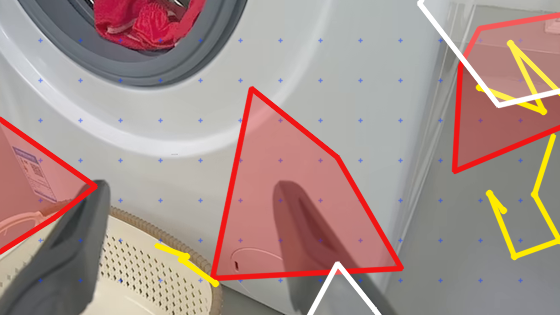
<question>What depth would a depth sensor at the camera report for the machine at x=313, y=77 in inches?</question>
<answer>13.1 inches or so.</answer>
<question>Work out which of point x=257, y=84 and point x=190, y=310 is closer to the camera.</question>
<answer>Point x=257, y=84 is in front.</answer>
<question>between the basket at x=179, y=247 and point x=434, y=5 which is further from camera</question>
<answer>My answer is the basket at x=179, y=247.</answer>
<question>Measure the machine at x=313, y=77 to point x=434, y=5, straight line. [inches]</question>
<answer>roughly 3.6 inches</answer>
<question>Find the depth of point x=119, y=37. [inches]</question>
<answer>It's 19.5 inches away.</answer>
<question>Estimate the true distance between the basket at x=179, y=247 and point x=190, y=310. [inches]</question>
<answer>roughly 3.9 inches</answer>
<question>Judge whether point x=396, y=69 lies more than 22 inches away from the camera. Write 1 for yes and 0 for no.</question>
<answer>0</answer>
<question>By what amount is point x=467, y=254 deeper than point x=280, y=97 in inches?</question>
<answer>12.8 inches, approximately.</answer>
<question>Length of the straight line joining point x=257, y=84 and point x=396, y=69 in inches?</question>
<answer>Estimated: 4.9 inches.</answer>
